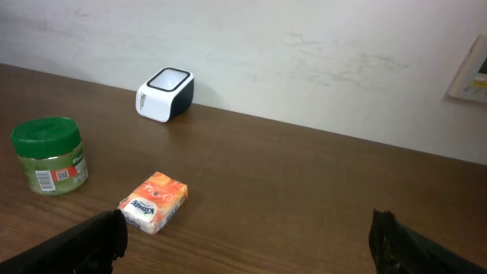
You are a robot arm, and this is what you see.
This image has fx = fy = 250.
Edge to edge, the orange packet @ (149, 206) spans 7.4 cm.
